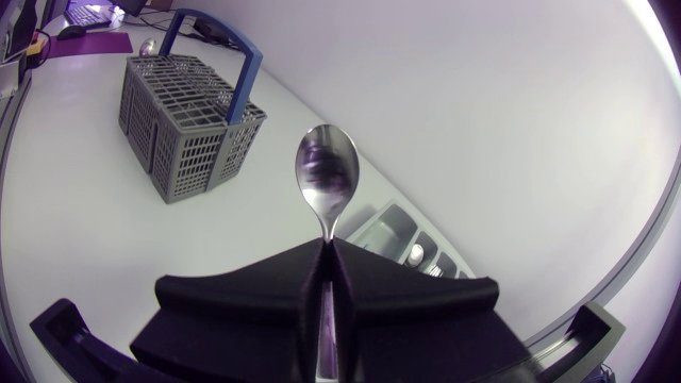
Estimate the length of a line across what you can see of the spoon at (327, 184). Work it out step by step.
True size ~ 2.5 cm
Edges: (298, 184), (356, 184)
Apparent size = 356 - 298 = 58 px
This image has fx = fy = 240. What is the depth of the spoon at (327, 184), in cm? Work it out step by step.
Distance = focal length * true size / apparent size = 240 * 2.5 / 58 = 10.3 cm
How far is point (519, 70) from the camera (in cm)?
47.3
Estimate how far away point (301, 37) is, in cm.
81.5
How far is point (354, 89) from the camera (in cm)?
75.4
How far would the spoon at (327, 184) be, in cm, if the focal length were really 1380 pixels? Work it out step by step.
Distance = focal length * true size / apparent size = 1380 * 2.5 / 58 = 59.5 cm
